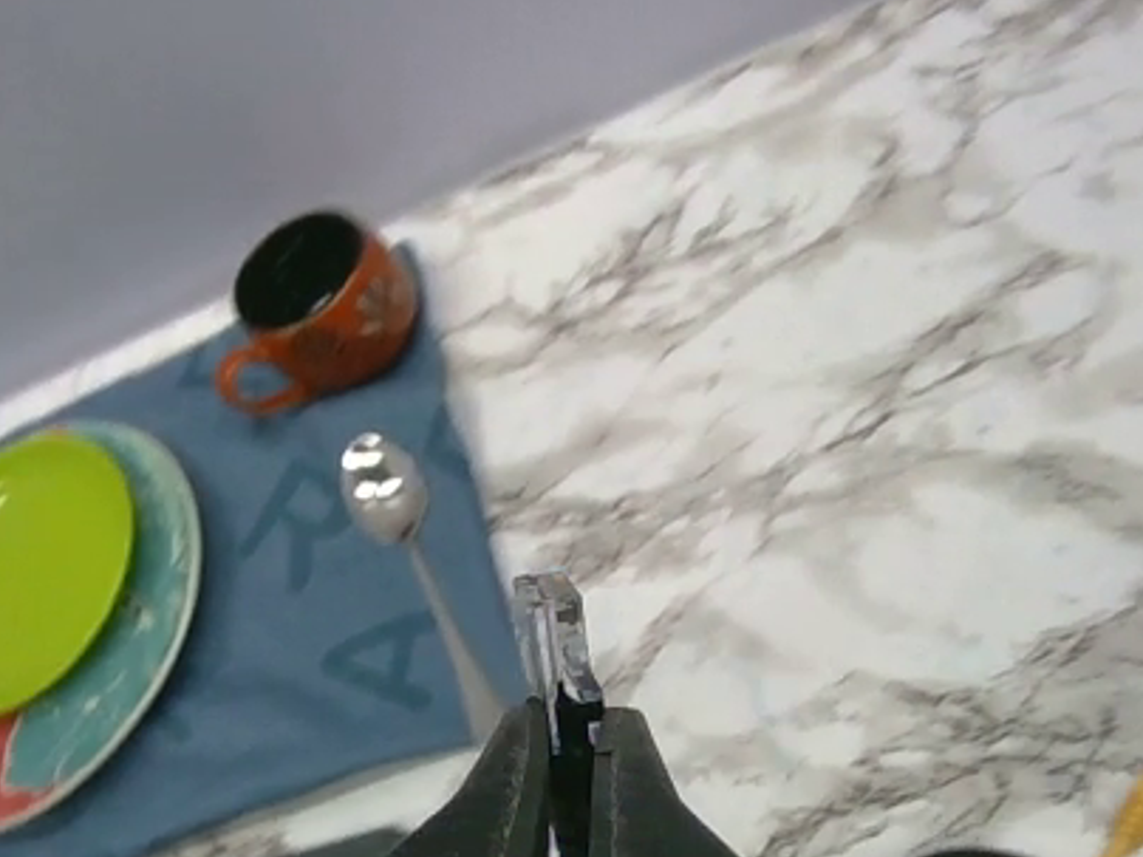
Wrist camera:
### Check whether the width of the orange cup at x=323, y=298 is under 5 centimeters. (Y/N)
N.

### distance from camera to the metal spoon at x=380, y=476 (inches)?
20.0 inches.

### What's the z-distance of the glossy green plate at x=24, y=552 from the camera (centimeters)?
55.9 centimeters.

